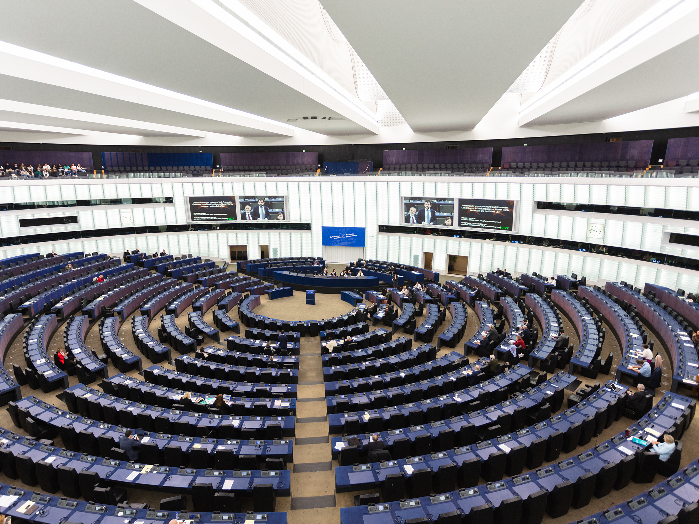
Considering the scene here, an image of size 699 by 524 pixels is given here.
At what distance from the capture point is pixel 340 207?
33.5 m

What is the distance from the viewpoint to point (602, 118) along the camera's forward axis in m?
25.5

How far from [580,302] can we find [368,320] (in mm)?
10584

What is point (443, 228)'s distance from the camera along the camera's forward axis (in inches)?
1238

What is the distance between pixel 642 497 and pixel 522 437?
8.18ft

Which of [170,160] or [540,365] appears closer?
[540,365]

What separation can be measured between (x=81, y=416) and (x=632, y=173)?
2792 cm

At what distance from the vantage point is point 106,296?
20.6 metres

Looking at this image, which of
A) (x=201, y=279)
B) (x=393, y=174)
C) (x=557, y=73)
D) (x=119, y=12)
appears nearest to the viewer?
(x=119, y=12)

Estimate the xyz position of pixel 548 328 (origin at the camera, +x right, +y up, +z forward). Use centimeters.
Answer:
(815, -276, 1639)

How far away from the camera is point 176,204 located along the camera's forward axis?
33082 mm

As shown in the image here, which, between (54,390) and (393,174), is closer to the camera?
(54,390)

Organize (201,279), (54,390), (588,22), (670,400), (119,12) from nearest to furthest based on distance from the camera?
(119,12), (670,400), (54,390), (588,22), (201,279)

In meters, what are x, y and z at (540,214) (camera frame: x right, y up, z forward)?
(12.76, 3.20, 26.91)

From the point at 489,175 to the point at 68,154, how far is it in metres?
33.9

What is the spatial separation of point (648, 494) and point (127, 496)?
10265 mm

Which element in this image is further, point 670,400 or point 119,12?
point 670,400

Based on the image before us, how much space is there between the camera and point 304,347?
1757cm

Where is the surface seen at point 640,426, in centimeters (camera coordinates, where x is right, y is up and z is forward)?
(671, -381, 929)

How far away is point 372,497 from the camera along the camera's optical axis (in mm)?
7697

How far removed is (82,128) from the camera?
88.0 feet

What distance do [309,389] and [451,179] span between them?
68.4ft

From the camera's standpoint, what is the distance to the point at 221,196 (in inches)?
1302
